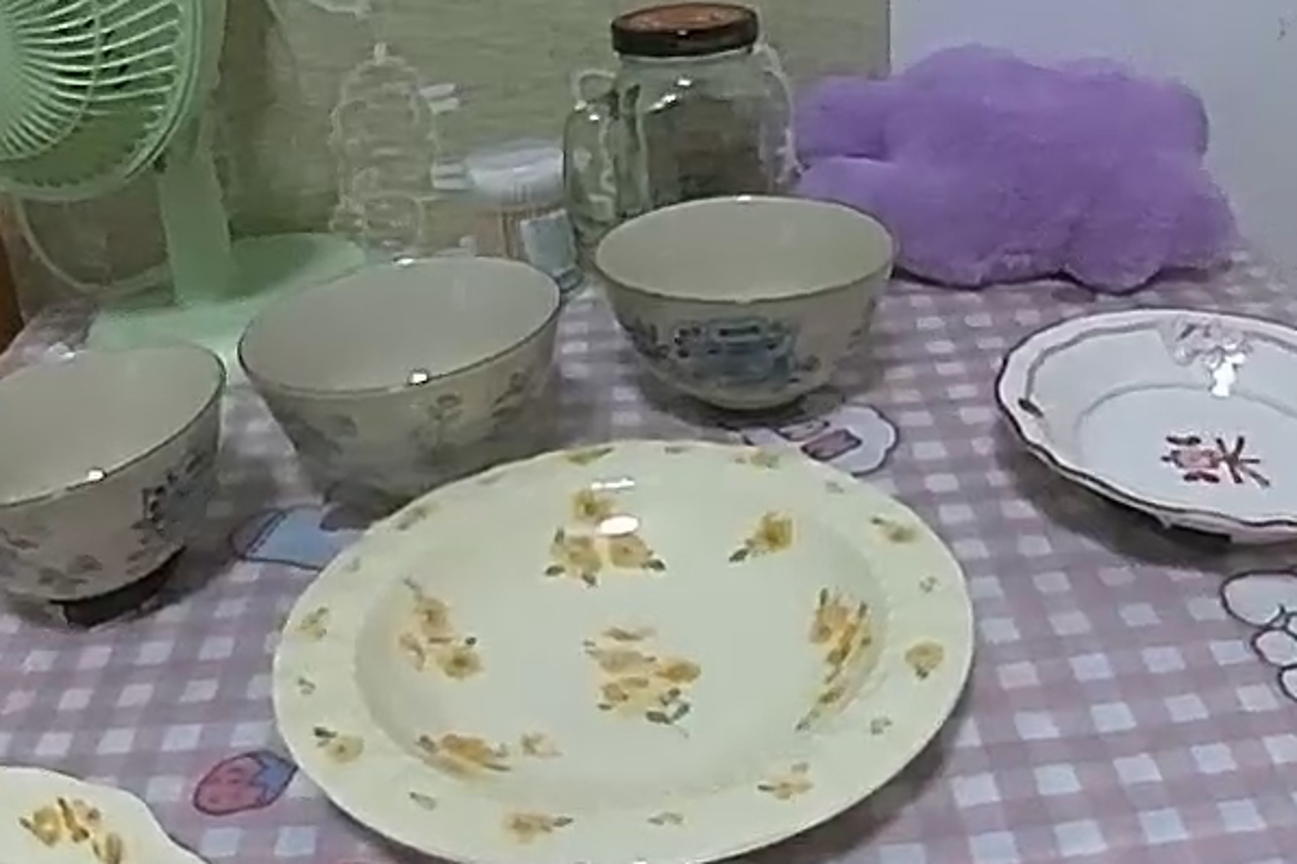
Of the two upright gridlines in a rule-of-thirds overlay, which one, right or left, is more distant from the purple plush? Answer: left
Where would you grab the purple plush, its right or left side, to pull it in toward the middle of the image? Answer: left
